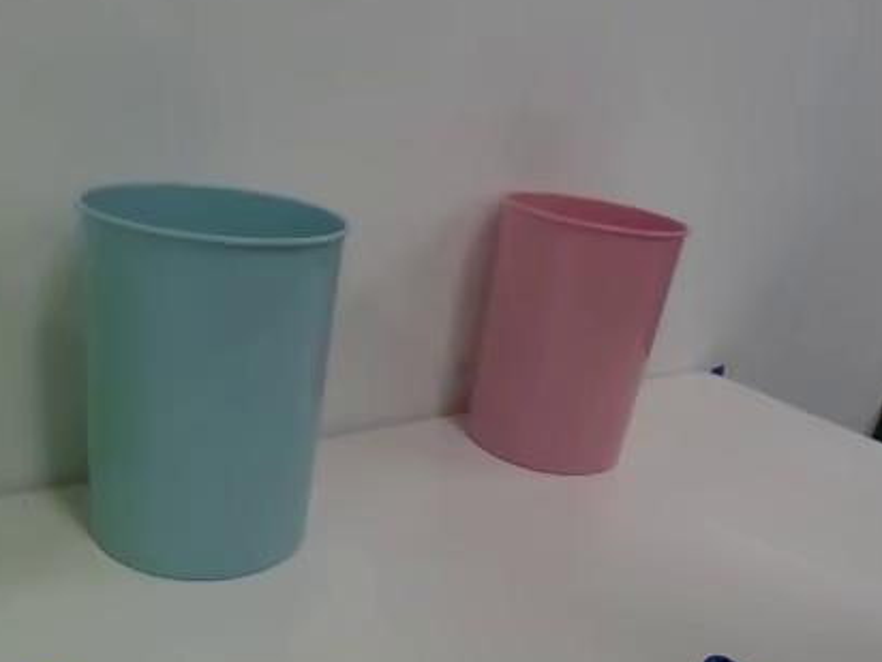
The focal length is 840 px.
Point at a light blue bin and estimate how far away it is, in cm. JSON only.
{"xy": [208, 380], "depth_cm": 48.7}
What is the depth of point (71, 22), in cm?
50.8
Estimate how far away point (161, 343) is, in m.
0.475
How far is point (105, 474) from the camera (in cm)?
53.6
